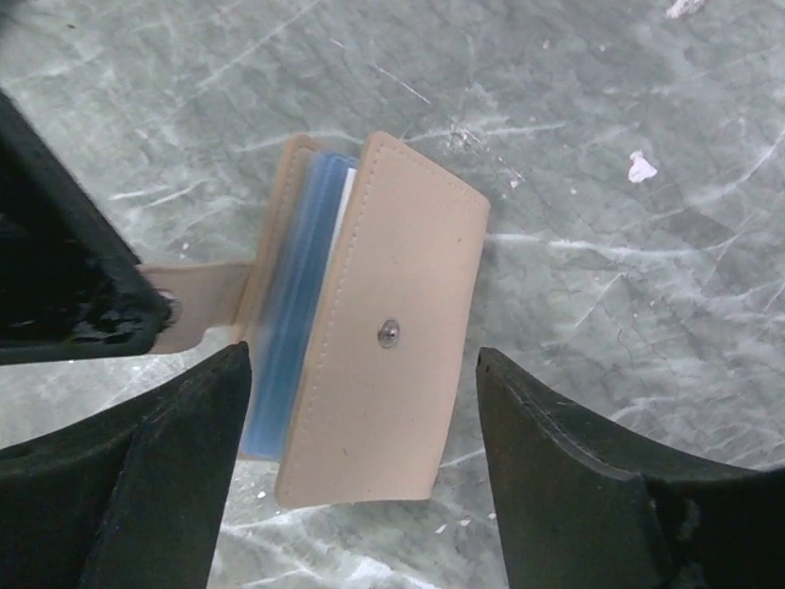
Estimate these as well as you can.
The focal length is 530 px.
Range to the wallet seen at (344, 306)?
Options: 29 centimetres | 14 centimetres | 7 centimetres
14 centimetres
